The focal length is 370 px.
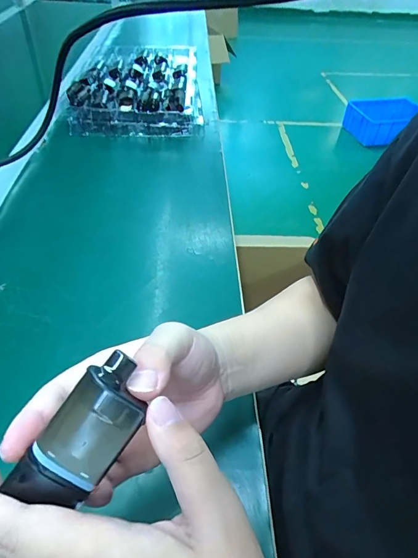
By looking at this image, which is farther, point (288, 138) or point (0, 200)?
point (288, 138)

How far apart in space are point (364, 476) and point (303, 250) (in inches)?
37.05

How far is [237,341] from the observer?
0.311 metres

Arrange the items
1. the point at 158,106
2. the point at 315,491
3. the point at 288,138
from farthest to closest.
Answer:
the point at 288,138 > the point at 158,106 > the point at 315,491

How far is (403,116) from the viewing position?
2303mm

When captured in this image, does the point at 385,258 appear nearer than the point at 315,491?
Yes

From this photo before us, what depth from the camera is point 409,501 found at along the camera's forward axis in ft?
0.751

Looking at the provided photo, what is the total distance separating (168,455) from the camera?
0.171 metres

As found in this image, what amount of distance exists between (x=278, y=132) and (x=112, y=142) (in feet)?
6.270

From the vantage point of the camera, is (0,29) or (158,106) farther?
(0,29)

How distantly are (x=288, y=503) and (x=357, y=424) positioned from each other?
10.2 cm

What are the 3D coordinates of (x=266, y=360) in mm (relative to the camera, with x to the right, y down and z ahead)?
(51, 72, 329)

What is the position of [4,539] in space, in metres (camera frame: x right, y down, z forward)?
(-0.083, 0.106, 0.150)

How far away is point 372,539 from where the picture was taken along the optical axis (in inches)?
9.71

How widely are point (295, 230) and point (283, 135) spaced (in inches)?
37.46

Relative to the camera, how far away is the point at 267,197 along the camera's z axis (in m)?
1.960

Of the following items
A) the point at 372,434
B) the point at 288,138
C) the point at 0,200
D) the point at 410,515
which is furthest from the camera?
the point at 288,138

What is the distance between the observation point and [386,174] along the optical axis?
285 mm

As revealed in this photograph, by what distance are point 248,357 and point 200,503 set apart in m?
0.158

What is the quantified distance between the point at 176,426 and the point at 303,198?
75.82 inches

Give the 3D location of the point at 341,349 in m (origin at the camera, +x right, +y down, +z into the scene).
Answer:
(0.112, 0.059, 0.310)

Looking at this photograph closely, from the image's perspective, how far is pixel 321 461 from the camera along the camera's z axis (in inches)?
12.18

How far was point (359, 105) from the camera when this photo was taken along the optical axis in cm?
248.2
